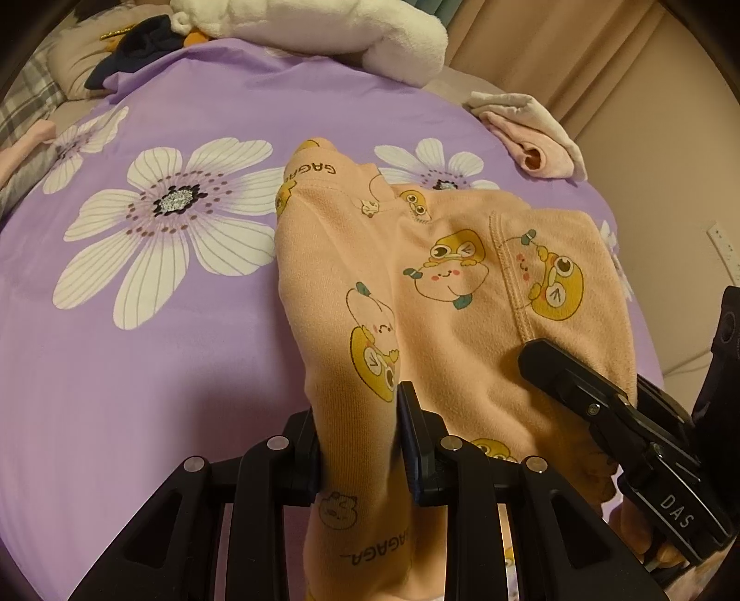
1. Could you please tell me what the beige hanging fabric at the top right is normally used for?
It looks like a curtain, which is normally used to cover a window and block light.
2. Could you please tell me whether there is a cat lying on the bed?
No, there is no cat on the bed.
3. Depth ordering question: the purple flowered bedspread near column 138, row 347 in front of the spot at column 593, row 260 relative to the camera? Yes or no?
No.
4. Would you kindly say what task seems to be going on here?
A piece of clothing with a cartoon print is being handled with grippers above a bed, perhaps to fold it or lay it out.
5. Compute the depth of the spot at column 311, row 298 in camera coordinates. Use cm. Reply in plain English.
It's roughly 9.3 cm from the lens.
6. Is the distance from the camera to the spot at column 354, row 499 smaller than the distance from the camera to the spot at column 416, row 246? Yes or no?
Yes.
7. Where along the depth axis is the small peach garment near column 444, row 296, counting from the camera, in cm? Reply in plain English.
Roughly 13.8 cm from the viewpoint.
